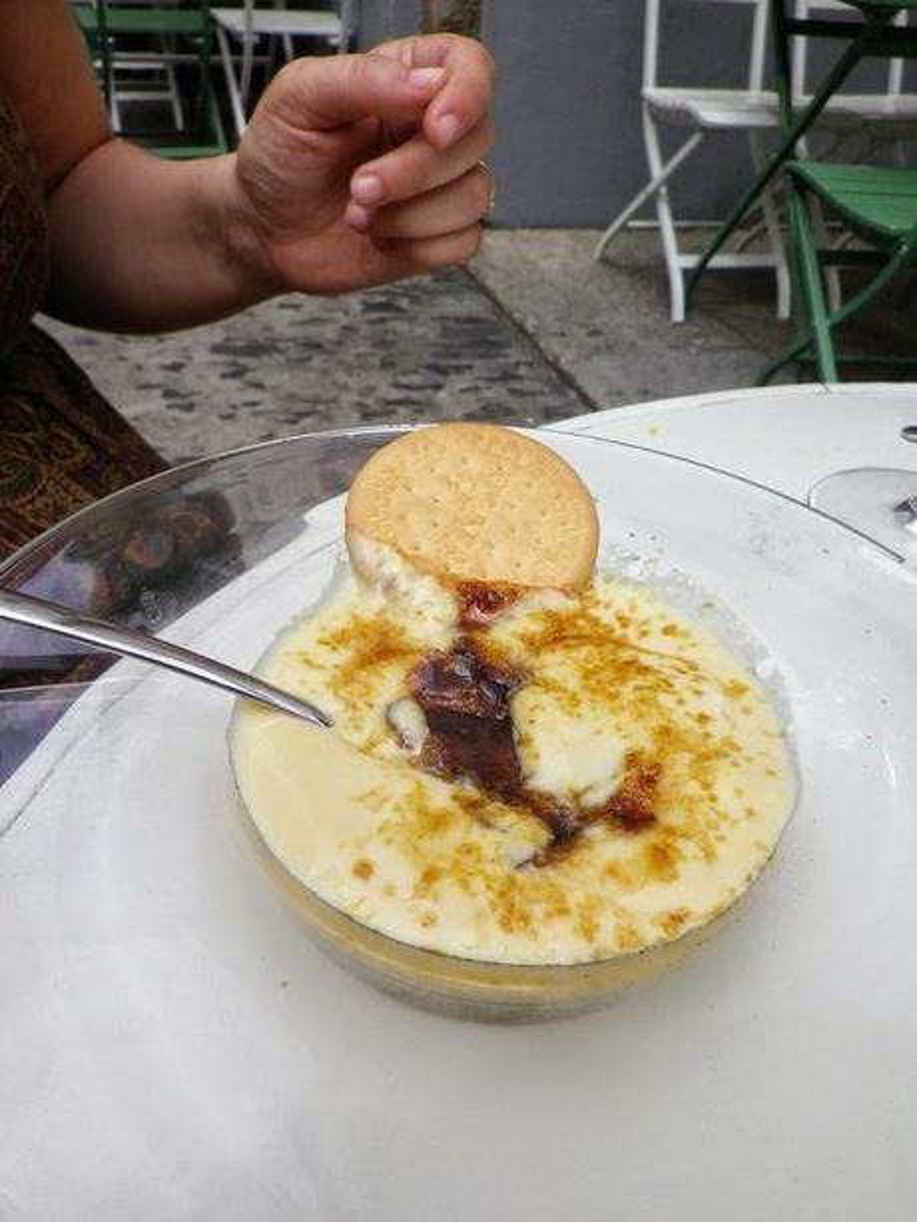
Tell me how long the creamy custard dessert is, end to end. Use centimetres. Roughly is fine. Number only. -> 12
The round biscuit, length end to end? Use centimetres. Roughly is fine. Number only. -> 6
how far between the creamy custard dessert at [515, 764] and the round biscuit at [477, 507]
Use centimetres. Roughly is fine. Number only. -> 7
